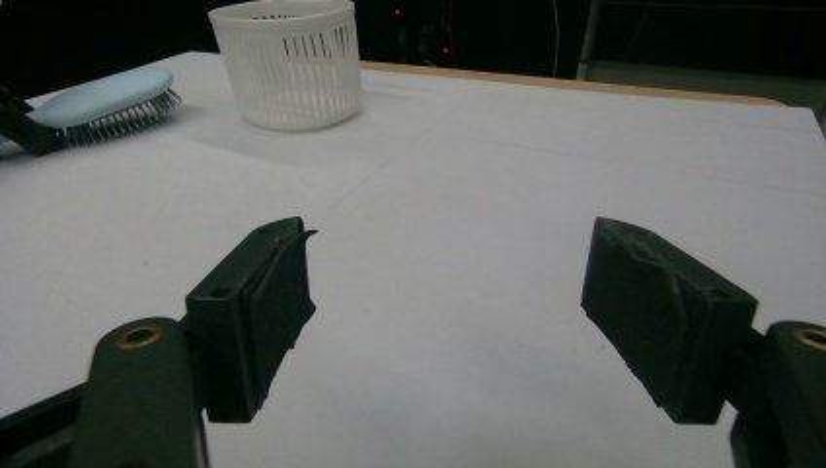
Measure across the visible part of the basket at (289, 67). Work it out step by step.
True span ≈ 11.4 cm
Edges: (227, 70), (357, 58)
Span in pixels = sqrt((357 - 227)^2 + (70 - 58)^2) = 131 px
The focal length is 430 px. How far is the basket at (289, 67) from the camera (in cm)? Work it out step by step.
Depth = focal length * true span / span in pixels = 430 * 11.4 / 131 = 37.4 cm
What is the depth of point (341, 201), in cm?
28.1
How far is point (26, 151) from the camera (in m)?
0.382
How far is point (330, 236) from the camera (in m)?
0.249
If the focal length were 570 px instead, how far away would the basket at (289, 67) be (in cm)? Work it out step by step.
Depth = focal length * true span / span in pixels = 570 * 11.4 / 131 = 49.6 cm
